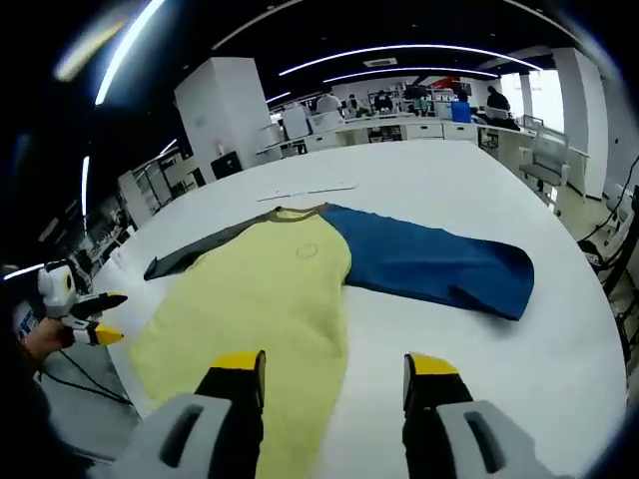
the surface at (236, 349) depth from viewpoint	20 centimeters.
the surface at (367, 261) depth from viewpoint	25 centimeters.
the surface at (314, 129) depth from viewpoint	212 centimeters.
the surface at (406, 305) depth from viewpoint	20 centimeters.
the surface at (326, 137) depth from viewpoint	208 centimeters.
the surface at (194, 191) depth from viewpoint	131 centimeters.
